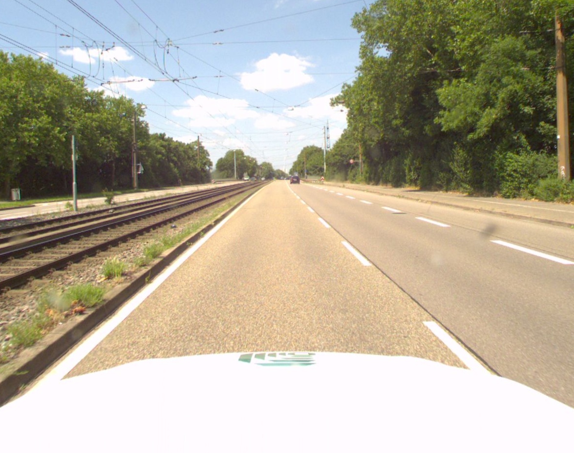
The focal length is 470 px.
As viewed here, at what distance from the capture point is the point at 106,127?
195 ft

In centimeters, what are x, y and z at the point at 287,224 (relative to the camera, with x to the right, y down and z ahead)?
(-3, -10, 1481)

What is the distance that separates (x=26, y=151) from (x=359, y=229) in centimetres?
4289

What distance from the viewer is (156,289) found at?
6584mm

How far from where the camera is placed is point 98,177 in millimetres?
67956

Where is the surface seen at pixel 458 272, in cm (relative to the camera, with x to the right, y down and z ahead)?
(263, 67, 753)

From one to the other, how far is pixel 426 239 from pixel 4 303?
28.1 ft

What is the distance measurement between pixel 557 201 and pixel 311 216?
36.2 ft

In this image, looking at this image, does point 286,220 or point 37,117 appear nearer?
point 286,220

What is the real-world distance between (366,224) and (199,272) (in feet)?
26.3

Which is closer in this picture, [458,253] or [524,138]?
[458,253]

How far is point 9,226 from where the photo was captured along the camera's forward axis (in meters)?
15.9

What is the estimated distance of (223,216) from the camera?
52.7 feet

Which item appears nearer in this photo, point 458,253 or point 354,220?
point 458,253

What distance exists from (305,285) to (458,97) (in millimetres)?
22560

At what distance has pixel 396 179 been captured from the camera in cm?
4779

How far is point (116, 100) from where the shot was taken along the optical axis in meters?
69.2

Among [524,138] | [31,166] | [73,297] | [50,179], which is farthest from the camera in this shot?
[50,179]

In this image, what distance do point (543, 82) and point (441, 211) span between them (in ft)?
28.9

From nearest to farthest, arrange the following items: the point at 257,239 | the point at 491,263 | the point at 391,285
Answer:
the point at 391,285 < the point at 491,263 < the point at 257,239

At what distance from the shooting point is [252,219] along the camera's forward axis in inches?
647

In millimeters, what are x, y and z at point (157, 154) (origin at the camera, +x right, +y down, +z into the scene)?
(-21973, -11953, 77955)

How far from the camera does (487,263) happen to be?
828 cm
